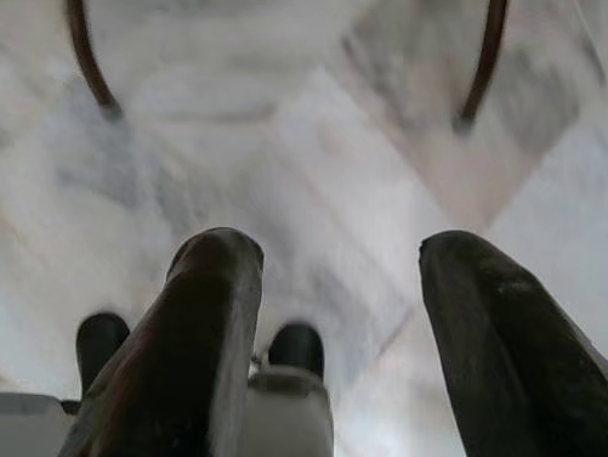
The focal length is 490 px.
Prompt: What's the range from the camera to point (191, 219)?
Response: 64.5cm

Prompt: how far point (146, 184) from point (191, 219)
Response: 7.6cm

Prompt: Straight-line distance, point (603, 204) to point (425, 391)?
Response: 34.4cm

